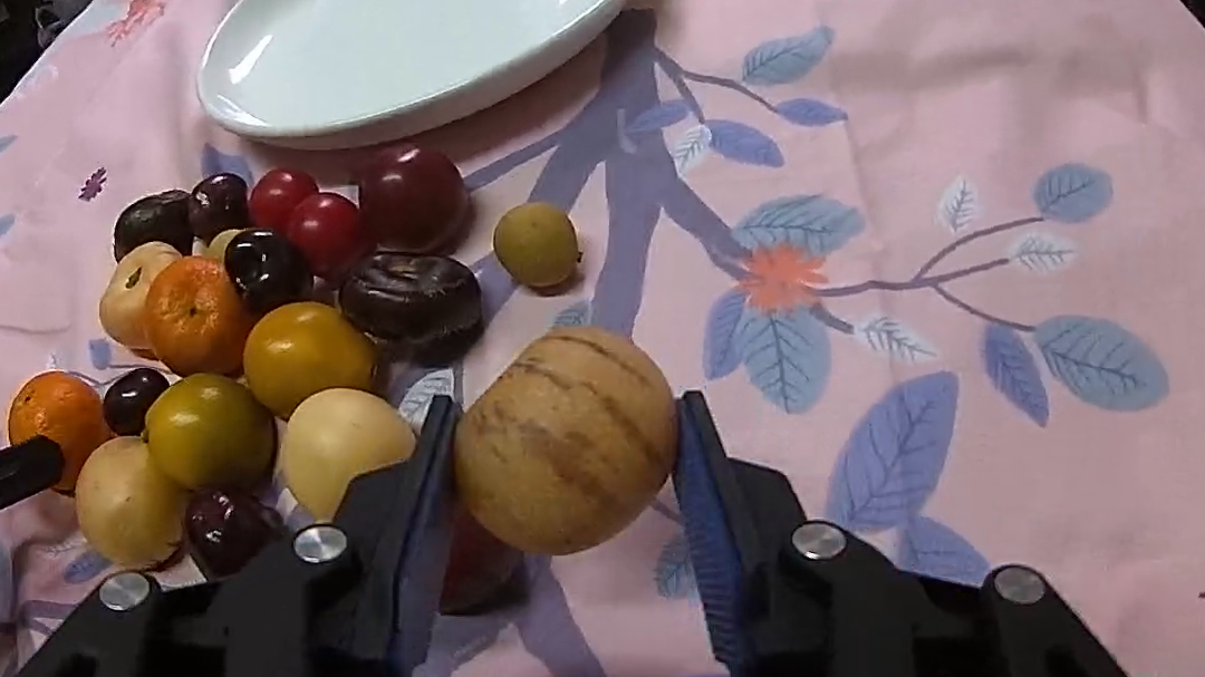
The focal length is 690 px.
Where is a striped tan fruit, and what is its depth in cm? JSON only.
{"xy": [566, 441], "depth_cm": 9.9}
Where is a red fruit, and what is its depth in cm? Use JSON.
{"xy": [482, 561], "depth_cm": 14.5}
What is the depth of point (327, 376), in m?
0.192
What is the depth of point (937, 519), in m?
0.142
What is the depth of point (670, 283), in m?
0.214
